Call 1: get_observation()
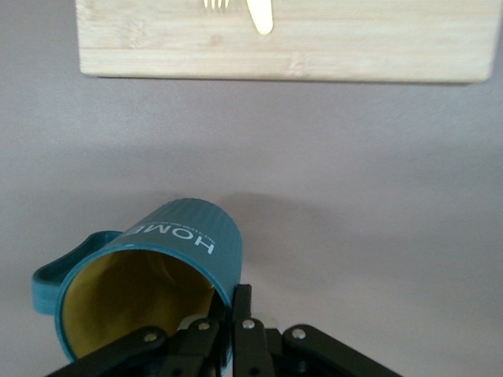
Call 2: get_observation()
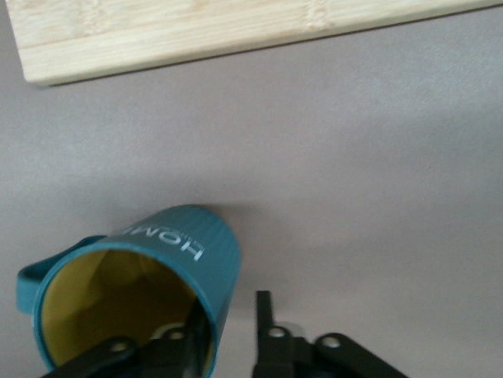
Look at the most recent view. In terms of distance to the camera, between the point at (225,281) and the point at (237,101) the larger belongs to the point at (237,101).
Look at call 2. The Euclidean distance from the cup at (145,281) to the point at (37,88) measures 0.15 metres.
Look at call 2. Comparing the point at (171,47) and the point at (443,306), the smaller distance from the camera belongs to the point at (171,47).
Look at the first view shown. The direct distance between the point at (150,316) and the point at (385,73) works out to 0.24 metres.
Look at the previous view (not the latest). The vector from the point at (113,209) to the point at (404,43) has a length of 0.28 metres.
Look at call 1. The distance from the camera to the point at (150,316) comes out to 0.20 metres.
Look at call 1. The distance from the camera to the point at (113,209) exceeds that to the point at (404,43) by 0.07 metres.
